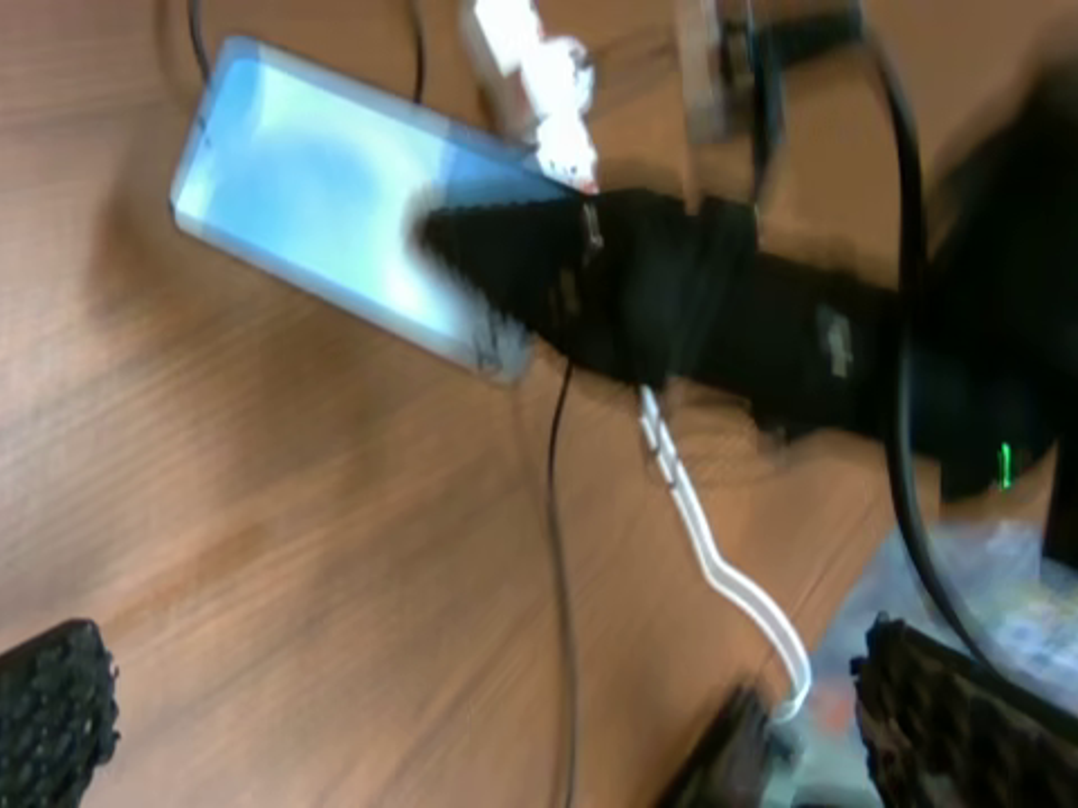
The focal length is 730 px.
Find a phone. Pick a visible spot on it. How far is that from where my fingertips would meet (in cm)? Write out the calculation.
Where the fingertips would meet: pixel (461, 663), depth ≈ 9.5 cm
Phone: pixel (320, 164), depth ≈ 27.3 cm
Forward = object depth − fingertip depth = 27.3 − 9.5 = 17.8 cm
Right of the fingertips ≈ -5.5 cm
Down from the fingertips ≈ -12.4 cm
Distance = √(forward² + right² + down²) = √(17.8² + (-5.5)² + (-12.4)²) = 22.4 cm
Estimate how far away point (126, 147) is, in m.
0.369
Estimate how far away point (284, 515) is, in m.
0.400
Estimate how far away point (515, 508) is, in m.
0.511
